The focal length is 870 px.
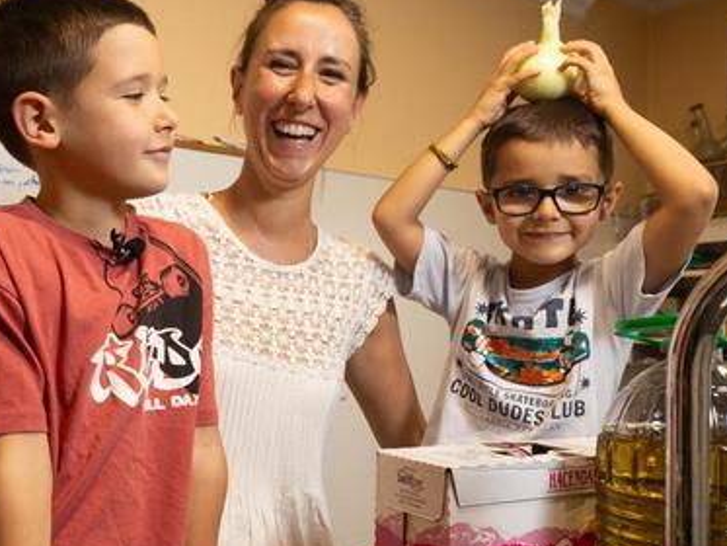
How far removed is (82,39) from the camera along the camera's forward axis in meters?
0.89

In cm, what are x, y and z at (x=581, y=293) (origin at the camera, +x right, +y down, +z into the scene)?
(30, 3, 128)

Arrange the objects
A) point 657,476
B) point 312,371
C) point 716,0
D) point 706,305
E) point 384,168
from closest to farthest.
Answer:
1. point 706,305
2. point 657,476
3. point 312,371
4. point 384,168
5. point 716,0

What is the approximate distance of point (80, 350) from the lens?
79 centimetres

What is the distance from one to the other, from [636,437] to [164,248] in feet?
1.64

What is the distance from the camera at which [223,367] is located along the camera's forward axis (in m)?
1.14

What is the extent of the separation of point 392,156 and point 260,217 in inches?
76.8

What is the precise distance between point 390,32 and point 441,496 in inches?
105

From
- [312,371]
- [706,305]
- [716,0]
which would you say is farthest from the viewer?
[716,0]

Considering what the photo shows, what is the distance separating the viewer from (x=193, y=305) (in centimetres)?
93

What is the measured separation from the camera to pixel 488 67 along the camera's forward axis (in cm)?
354

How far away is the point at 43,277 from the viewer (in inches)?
31.0

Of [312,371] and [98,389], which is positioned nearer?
[98,389]

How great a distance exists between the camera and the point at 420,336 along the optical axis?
10.5 ft

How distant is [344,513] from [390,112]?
1399mm

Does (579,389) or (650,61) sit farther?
(650,61)

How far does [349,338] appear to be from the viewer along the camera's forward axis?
49.0 inches

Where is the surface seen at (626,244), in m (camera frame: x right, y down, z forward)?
(0.35, -0.04, 1.27)

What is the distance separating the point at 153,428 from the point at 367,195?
223 cm

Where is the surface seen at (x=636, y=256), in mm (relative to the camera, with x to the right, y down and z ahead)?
(356, -20, 1240)

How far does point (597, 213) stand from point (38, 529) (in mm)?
857

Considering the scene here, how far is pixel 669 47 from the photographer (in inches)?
166
